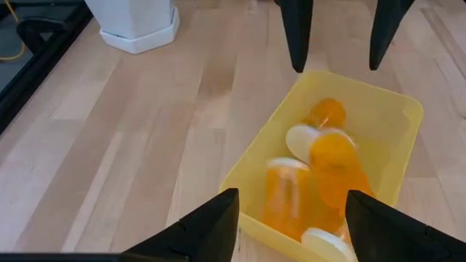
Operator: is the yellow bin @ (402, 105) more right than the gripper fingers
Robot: Yes.
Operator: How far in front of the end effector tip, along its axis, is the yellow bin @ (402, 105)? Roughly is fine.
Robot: 0.18 meters.
